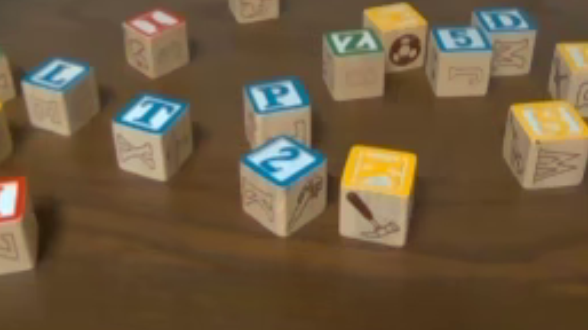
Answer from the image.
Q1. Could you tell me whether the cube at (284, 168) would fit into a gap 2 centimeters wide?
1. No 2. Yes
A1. 1

